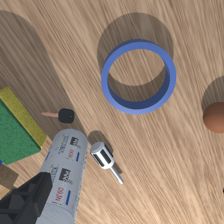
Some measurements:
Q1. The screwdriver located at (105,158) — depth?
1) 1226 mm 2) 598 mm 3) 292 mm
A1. 3

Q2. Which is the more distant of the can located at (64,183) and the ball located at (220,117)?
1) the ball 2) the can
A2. 1

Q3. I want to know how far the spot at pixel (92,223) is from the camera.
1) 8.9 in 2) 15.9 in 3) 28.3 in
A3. 2

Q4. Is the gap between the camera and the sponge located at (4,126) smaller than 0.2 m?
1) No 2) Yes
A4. 1

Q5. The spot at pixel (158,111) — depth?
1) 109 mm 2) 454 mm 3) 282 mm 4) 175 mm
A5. 3

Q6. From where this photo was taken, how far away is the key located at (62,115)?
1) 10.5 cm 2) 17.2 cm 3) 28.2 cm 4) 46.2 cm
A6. 3

